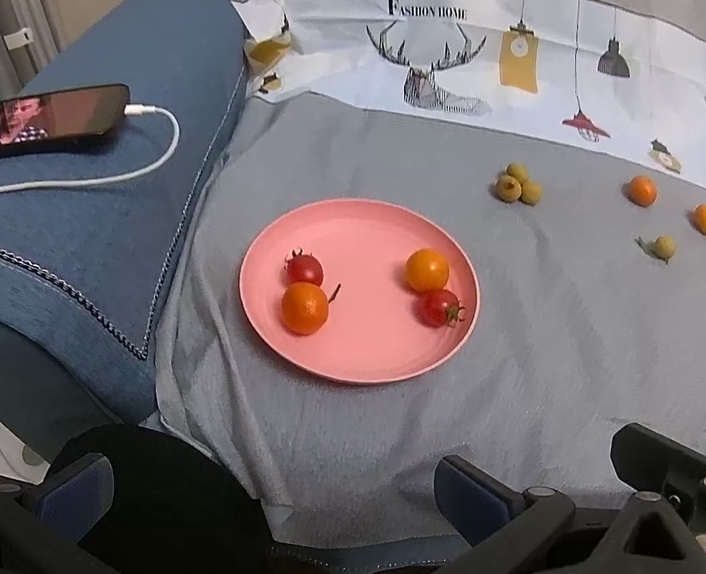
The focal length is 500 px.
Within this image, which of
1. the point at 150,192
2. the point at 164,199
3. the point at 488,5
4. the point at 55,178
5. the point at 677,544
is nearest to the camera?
the point at 677,544

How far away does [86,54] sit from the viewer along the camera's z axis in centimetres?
40.7

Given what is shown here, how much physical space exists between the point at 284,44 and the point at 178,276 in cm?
45.1

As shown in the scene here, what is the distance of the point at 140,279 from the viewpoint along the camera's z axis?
33.2 cm

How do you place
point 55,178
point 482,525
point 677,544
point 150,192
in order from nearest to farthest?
1. point 677,544
2. point 482,525
3. point 55,178
4. point 150,192

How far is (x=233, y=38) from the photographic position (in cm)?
57.5

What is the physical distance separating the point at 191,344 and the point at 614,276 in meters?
0.41

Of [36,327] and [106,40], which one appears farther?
[106,40]

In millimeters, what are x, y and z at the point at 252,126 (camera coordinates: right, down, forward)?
(-118, -200, 582)

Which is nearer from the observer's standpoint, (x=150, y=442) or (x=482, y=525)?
(x=482, y=525)

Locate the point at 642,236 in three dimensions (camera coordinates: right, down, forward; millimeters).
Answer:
(345, -67, 515)

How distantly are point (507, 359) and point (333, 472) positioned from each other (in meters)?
0.17

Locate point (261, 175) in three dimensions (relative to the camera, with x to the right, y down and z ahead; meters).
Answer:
(-0.092, -0.116, 0.499)

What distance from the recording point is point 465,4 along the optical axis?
0.66 metres

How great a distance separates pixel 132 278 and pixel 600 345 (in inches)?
15.49

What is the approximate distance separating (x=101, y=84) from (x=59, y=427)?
0.30 meters

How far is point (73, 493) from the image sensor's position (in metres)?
0.10

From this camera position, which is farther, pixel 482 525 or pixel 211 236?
pixel 211 236

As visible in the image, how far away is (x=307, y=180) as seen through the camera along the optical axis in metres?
0.52

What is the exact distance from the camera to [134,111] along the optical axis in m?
0.32

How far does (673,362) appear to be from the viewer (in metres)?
0.40

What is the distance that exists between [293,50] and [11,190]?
1.806ft

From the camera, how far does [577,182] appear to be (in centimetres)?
56.6
